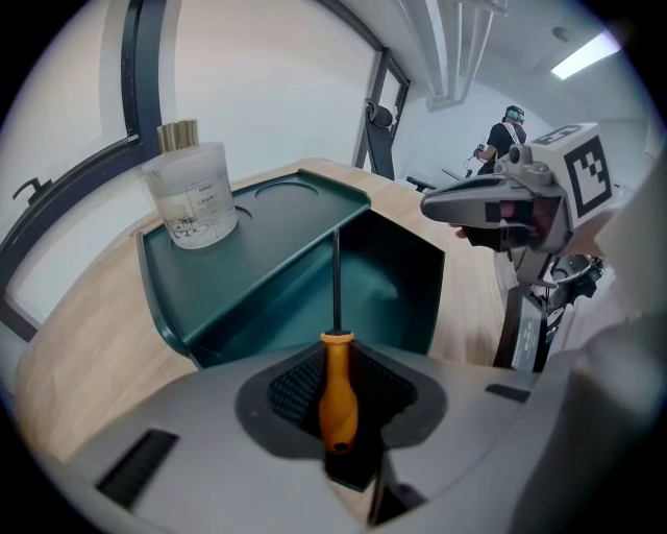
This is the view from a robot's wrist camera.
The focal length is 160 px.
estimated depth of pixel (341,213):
17 cm.
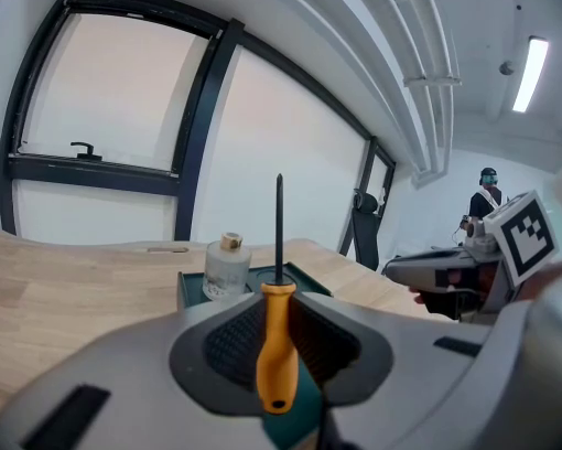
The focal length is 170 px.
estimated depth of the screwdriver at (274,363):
10 cm.
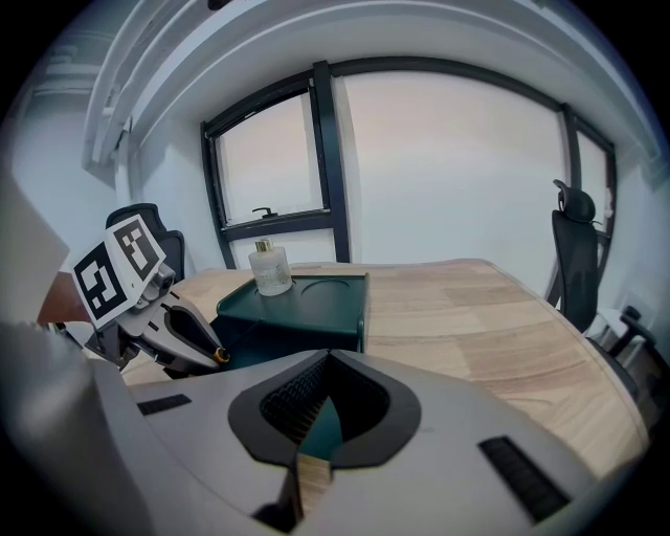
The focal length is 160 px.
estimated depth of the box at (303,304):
23 cm.
